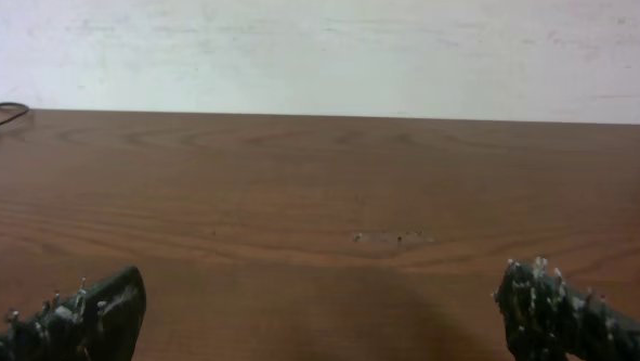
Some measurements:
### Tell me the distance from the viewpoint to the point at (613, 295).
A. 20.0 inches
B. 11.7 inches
B

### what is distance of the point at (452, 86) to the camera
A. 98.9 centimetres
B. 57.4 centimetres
B

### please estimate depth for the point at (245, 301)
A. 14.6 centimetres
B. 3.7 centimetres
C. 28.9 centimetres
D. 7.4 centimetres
C

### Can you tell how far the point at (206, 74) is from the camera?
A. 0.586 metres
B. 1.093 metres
A

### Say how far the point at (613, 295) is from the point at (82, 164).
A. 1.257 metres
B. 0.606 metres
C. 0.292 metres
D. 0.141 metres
B

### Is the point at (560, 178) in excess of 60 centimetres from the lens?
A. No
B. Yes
A

